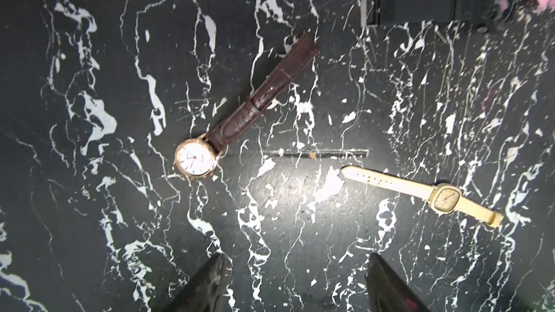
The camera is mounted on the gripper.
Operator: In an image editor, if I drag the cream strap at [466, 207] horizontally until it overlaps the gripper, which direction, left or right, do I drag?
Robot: Left
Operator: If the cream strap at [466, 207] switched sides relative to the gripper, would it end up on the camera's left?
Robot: Yes
